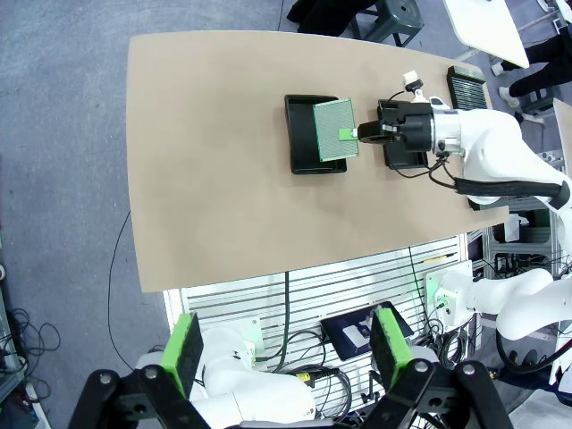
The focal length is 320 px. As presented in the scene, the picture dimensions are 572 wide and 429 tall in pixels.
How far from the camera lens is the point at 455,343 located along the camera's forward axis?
1.075 meters

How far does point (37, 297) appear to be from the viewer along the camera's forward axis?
4.086 feet

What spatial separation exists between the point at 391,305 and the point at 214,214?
63.2cm

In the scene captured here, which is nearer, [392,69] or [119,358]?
[392,69]

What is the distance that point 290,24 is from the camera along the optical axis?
5.531 feet

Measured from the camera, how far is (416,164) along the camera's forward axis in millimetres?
847

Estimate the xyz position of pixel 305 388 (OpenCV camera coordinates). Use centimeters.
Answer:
(3.1, 28.3, 48.7)

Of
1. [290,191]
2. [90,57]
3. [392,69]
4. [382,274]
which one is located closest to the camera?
[290,191]

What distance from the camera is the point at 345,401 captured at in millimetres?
921

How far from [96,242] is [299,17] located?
165.2cm

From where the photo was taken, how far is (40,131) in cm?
125.3

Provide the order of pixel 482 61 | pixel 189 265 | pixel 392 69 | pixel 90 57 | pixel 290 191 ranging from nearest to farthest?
pixel 189 265
pixel 290 191
pixel 392 69
pixel 90 57
pixel 482 61

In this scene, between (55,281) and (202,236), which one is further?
(55,281)

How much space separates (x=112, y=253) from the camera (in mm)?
1386

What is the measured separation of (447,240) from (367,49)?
0.702 metres

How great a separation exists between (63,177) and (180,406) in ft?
5.371

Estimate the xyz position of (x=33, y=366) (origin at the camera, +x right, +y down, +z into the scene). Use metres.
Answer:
(-1.368, 0.799, 1.208)

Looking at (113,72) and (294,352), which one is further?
(113,72)

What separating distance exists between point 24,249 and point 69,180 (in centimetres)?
43.8

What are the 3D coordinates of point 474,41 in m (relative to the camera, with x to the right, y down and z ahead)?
(0.749, -0.709, 0.994)

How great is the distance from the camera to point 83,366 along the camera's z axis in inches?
51.54

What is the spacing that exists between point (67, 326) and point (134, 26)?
1622 mm

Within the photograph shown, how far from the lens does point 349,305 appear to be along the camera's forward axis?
3.056ft
